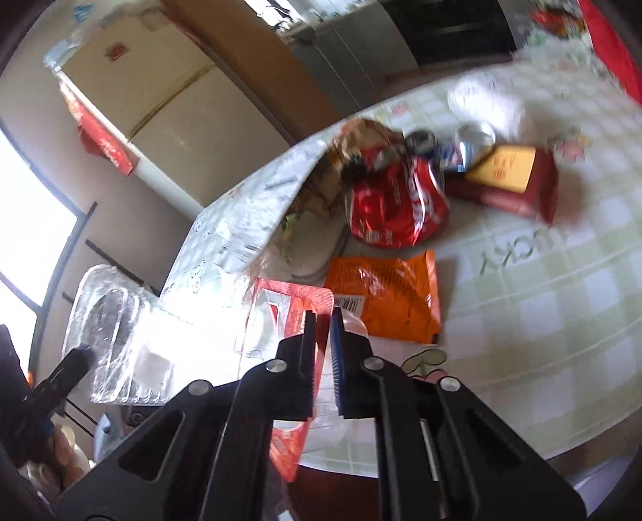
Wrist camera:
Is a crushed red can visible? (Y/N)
Y
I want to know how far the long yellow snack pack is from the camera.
not found
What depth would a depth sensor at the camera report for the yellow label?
approx. 160 mm
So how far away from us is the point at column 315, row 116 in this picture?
approx. 1051 mm
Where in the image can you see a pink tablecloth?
pink tablecloth not found
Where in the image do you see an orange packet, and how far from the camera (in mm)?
column 389, row 297, 194 mm
